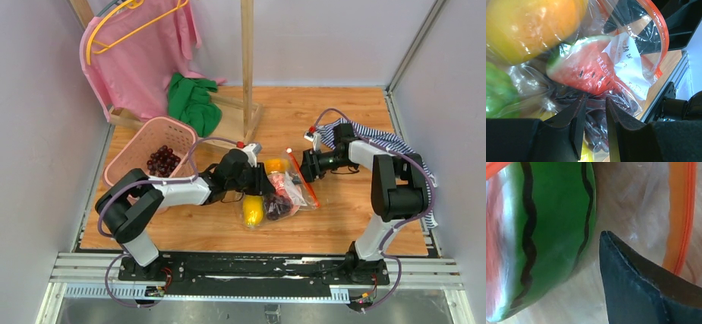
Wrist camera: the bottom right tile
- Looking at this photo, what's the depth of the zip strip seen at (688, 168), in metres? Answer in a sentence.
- In camera coordinates, the zip strip seen at (688, 168) has a depth of 0.142 metres.
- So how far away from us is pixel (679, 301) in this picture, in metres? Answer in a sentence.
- In this image, the depth of pixel (679, 301) is roughly 0.072 metres.
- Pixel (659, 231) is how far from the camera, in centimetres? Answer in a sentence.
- The distance between the lens and pixel (659, 231) is 16.9 centimetres.
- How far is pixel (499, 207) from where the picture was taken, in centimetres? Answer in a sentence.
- In this image, the depth of pixel (499, 207) is roughly 13.6 centimetres.
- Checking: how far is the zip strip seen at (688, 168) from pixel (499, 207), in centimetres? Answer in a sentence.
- The distance from the zip strip seen at (688, 168) to pixel (499, 207) is 8.6 centimetres.
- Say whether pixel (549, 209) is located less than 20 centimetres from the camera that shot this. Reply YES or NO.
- YES
